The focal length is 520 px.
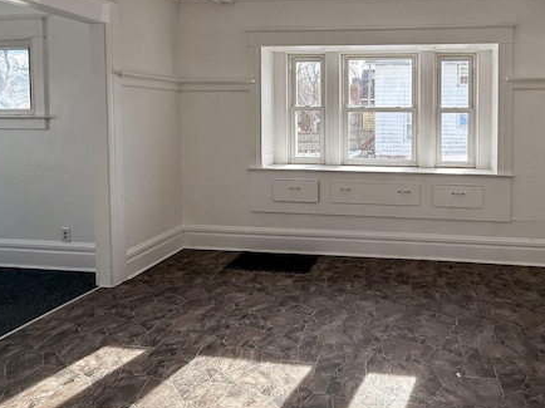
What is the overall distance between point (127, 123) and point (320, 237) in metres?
2.25

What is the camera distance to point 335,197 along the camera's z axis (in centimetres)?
541

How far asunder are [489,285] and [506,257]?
2.56 ft

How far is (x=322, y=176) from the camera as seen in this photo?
17.8 feet

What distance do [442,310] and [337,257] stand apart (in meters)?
1.61

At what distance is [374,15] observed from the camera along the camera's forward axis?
16.5ft

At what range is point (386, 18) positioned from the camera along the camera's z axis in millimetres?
5000

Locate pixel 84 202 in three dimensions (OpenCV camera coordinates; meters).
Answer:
(-1.74, -0.01, 4.93)

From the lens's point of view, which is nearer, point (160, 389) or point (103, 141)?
point (160, 389)

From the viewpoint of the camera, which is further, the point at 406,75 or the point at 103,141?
the point at 406,75

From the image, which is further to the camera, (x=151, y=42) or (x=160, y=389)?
(x=151, y=42)

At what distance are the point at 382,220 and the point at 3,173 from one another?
3743mm

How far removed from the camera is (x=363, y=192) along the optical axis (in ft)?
17.5

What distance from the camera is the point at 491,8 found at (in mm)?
4796

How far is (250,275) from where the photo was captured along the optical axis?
4800 millimetres

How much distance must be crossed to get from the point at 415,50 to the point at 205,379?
13.3 feet

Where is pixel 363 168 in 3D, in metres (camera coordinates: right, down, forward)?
(0.95, -0.37, 5.44)

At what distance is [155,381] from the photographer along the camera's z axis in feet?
9.50

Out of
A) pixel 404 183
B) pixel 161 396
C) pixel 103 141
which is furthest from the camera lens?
pixel 404 183

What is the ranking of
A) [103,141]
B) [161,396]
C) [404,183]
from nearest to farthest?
[161,396] → [103,141] → [404,183]

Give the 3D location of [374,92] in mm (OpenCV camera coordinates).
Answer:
(1116, -1218, 5640)

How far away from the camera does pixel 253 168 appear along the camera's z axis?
5489mm

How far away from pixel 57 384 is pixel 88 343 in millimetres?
530
